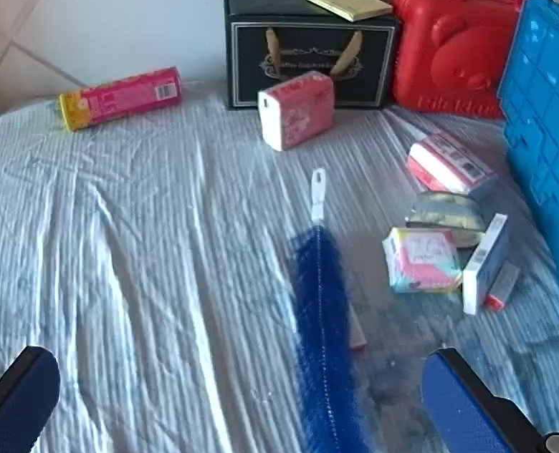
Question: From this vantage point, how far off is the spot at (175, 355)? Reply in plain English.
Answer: About 0.468 metres from the camera.

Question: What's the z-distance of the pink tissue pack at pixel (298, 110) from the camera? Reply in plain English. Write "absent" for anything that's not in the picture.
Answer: 0.658 metres, roughly.

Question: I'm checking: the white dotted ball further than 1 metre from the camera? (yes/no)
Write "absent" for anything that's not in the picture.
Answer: absent

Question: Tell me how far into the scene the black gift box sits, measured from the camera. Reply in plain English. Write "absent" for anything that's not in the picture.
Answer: Approximately 0.675 metres.

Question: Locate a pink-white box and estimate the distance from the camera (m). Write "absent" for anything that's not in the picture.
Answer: (452, 162), 0.623 metres

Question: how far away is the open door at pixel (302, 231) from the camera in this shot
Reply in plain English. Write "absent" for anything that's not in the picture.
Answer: absent

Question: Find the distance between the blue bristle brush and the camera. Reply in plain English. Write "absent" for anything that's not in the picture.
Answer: Roughly 0.457 metres from the viewpoint.

